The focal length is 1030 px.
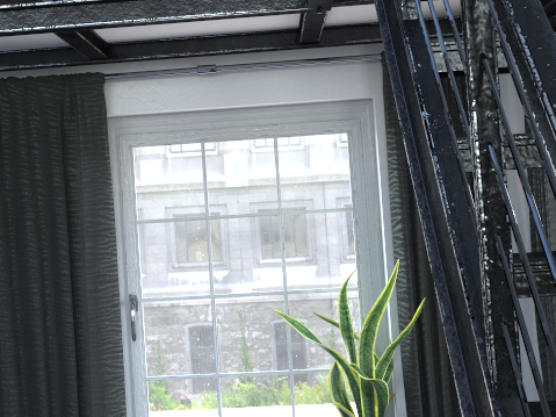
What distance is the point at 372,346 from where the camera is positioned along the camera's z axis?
166 inches

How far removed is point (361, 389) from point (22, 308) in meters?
1.45

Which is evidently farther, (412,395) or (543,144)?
(412,395)

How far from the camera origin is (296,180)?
4.51 m

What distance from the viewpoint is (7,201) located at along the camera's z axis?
14.1 ft

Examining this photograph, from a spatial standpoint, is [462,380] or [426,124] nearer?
[462,380]

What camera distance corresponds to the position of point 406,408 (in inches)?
171

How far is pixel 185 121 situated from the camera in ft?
14.7

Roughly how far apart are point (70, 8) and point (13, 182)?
1.10 metres

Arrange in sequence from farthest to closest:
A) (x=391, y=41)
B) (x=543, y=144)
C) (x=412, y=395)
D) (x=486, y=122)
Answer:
(x=412, y=395) → (x=391, y=41) → (x=486, y=122) → (x=543, y=144)

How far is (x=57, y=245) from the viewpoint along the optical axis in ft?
13.9

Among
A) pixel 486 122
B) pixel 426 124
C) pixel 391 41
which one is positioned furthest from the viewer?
pixel 391 41

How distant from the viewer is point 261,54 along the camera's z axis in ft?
14.3

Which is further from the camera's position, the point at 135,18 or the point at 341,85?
the point at 341,85

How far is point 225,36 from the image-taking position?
4.30 m

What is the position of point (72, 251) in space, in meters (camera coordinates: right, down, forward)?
(-0.87, 0.18, 4.30)

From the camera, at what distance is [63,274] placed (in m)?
4.23

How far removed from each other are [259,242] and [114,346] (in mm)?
772

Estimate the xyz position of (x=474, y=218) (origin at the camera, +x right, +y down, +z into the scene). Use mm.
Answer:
(246, 12, 1332)

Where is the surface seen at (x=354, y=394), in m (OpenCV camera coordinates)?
(0.31, 0.76, 4.33)

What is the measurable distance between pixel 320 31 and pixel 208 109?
2.30 feet

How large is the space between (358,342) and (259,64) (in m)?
1.27

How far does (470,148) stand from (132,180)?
3.29 m
